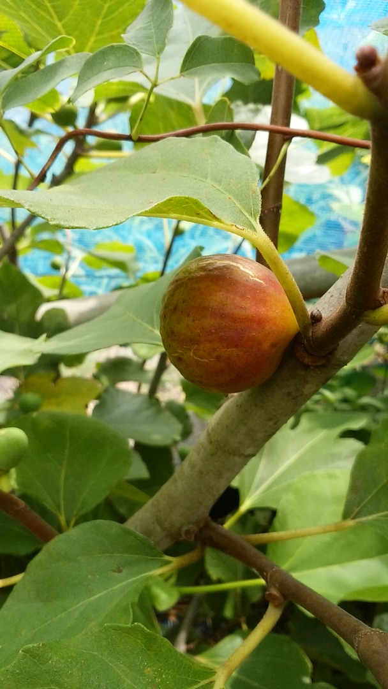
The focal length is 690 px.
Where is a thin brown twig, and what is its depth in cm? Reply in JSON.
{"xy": [196, 130], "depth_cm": 28.7}
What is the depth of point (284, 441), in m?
0.373
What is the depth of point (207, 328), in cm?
20.7
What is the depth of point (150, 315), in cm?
31.9
